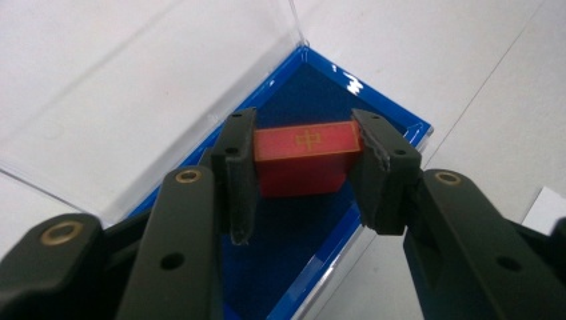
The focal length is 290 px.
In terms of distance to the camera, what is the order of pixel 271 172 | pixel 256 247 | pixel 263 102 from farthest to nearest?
pixel 263 102 > pixel 256 247 > pixel 271 172

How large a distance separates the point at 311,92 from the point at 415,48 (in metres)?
0.080

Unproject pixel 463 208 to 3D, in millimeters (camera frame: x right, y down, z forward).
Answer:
(42, 11, 66)

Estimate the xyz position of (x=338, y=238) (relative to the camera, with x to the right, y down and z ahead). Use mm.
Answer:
(24, 34, 126)

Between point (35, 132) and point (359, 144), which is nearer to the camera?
point (359, 144)

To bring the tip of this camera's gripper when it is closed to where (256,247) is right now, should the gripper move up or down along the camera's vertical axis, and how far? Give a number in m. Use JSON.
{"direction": "down", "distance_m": 0.042}

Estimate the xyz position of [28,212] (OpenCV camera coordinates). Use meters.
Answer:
(-0.131, 0.027, 0.148)

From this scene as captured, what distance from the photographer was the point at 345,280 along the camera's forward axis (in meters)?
0.133

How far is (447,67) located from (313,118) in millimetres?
95

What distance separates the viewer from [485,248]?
0.184ft

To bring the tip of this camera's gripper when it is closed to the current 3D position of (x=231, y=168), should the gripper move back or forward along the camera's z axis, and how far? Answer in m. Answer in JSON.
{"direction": "back", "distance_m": 0.028}

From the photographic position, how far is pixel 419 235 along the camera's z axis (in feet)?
0.254

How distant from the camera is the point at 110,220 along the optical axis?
0.146 metres

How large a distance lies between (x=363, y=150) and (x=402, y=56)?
0.367ft

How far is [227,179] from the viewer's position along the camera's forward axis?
82 millimetres

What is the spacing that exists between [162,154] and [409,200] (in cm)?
12.8

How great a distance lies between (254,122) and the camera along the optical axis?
0.104 meters

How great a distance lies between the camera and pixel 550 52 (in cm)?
17.8

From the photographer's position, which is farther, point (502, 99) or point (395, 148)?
point (502, 99)

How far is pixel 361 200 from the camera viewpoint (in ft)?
0.327

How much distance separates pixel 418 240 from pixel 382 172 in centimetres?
2.1

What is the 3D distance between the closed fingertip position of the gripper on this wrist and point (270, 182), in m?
0.016

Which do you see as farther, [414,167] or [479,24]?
[479,24]

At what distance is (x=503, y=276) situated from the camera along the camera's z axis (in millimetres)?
50

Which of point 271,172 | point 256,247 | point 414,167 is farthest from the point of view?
point 256,247

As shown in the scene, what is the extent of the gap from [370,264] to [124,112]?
15.7cm

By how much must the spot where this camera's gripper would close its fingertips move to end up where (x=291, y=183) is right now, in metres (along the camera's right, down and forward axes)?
(-0.001, 0.014, 0.004)
